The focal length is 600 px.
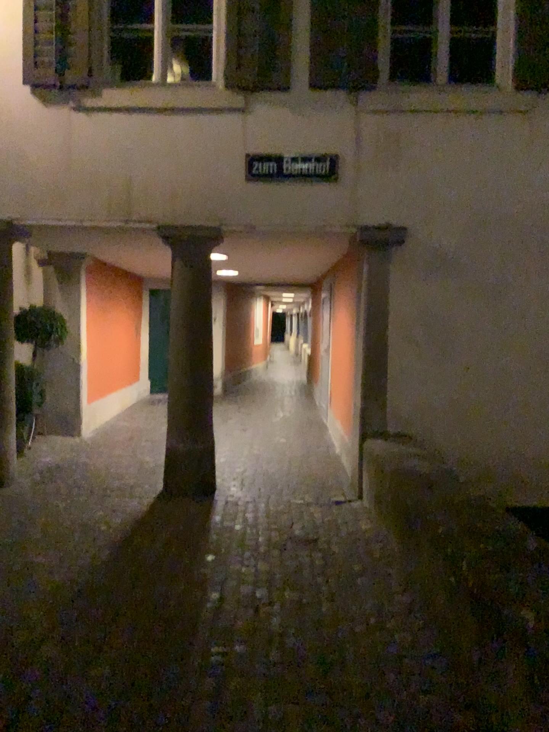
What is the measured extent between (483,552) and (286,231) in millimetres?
3138

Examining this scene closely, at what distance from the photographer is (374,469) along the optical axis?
4.67 m

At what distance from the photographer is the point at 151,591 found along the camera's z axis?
3.37m

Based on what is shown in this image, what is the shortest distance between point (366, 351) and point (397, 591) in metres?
2.08

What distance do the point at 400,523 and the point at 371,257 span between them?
2.27 meters

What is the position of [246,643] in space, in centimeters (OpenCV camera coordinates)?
(-13, 136, 288)

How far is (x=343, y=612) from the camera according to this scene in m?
3.23

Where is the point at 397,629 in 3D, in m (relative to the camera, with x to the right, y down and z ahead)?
(0.63, 1.38, 3.06)

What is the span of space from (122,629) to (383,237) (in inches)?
135

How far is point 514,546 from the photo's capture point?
256cm

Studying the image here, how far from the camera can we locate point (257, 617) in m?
3.13

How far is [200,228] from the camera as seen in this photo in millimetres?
4926

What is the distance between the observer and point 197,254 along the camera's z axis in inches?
195

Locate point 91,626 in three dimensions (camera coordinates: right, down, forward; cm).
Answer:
(-90, 133, 299)

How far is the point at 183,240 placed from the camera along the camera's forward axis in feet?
16.2

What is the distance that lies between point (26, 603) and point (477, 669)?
223 cm

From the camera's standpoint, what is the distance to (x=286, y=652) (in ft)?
9.27
